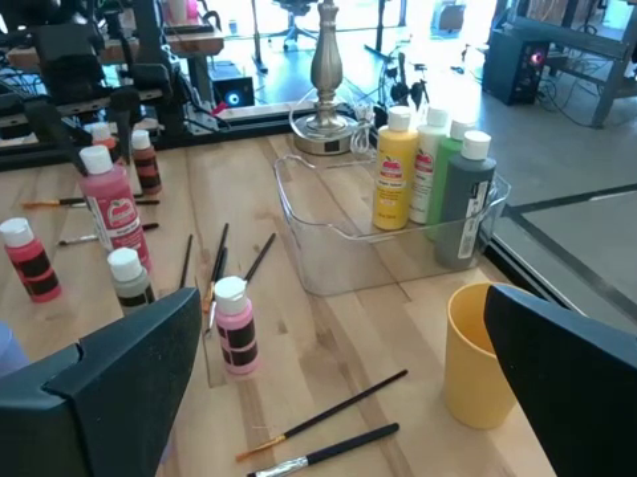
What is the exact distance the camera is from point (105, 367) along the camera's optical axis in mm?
66

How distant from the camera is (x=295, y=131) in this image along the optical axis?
2.653 ft

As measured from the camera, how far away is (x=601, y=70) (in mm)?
3135

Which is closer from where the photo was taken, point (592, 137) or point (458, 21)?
point (592, 137)

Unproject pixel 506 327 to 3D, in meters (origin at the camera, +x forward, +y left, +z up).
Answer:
(0.100, -0.043, -0.021)

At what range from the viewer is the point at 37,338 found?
1.465ft

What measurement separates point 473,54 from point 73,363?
197.05 inches

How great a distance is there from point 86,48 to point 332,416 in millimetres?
434

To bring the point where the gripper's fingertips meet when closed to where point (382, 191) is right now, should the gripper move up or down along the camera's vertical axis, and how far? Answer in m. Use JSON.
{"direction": "up", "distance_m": 0.079}

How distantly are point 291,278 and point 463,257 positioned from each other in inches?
8.14

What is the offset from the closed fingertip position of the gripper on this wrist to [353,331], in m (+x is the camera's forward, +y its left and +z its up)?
(0.344, -0.027, -0.080)

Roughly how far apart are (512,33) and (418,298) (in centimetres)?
353.2

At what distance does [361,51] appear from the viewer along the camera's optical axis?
4464mm

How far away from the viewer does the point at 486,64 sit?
11.723ft

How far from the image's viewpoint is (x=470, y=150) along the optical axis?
1.494ft

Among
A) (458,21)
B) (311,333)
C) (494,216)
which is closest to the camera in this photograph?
(311,333)

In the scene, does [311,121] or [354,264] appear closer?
[354,264]

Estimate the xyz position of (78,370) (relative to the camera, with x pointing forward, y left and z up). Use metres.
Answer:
(0.064, 0.036, -0.020)

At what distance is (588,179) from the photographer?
2443 millimetres

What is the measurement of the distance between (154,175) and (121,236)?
0.219m

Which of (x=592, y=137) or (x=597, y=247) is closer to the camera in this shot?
(x=597, y=247)

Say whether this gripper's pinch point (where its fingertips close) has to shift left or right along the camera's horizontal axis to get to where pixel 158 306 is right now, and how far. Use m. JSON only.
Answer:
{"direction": "left", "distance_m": 0.043}

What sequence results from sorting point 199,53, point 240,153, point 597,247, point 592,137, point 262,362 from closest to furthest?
point 262,362, point 240,153, point 199,53, point 597,247, point 592,137

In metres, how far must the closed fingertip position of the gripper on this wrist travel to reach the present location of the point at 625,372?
0.057

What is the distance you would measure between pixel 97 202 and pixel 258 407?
0.886ft

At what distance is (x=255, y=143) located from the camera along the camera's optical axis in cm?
85.1

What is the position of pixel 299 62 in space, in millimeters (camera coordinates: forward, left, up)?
(4134, 185, 1691)
